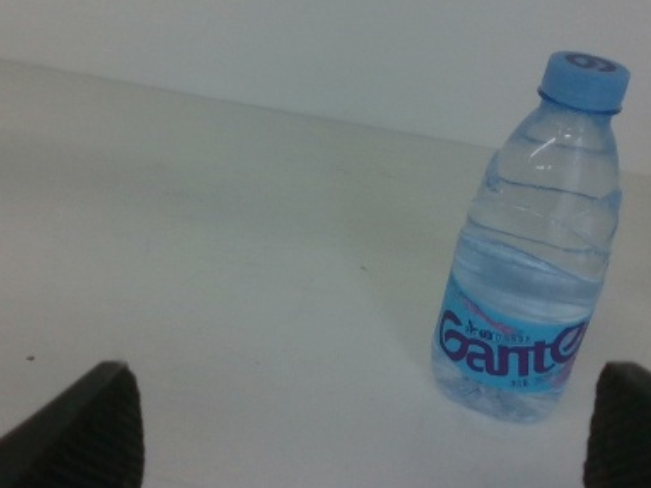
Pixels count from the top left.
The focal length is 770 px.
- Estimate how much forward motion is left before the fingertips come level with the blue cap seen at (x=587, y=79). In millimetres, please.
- 188 mm.
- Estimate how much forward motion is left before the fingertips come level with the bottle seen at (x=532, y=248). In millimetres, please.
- 190 mm.
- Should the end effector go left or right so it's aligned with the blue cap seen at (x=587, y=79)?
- Right.
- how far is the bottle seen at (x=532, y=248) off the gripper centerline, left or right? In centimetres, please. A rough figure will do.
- 8 cm to the right.
